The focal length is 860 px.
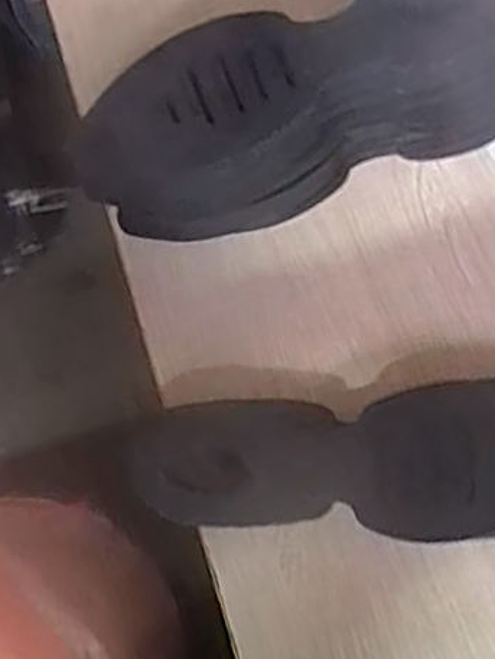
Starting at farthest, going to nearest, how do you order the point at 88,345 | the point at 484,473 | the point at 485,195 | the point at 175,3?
1. the point at 88,345
2. the point at 175,3
3. the point at 485,195
4. the point at 484,473

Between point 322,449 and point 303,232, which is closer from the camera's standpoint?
point 322,449

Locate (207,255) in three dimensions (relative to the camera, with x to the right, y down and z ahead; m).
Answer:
(-0.030, -0.055, 0.638)

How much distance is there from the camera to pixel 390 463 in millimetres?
545

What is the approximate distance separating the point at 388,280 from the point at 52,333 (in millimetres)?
883

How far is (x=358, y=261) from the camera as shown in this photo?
2.046ft

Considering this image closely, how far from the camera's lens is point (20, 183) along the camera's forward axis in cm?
129.9

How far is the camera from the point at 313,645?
54.6 centimetres

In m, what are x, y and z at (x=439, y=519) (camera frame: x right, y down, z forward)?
(0.120, 0.118, 0.539)

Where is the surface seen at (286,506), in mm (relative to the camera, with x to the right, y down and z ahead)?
(25, 111, 552)

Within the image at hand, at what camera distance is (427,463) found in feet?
1.775

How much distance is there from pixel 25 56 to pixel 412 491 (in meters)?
1.084

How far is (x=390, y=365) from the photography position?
0.599 m

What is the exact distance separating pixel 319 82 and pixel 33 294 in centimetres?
97.6

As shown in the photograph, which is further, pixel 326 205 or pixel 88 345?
pixel 88 345

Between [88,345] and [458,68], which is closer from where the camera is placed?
[458,68]

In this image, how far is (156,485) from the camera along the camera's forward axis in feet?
1.792

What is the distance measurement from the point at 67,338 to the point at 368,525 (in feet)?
3.056

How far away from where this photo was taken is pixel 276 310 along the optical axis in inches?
24.47

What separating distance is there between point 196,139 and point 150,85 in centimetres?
4.3

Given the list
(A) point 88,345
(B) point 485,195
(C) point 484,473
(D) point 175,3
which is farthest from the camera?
(A) point 88,345

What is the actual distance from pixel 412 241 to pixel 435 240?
0.017m

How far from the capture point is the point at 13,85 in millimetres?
1353
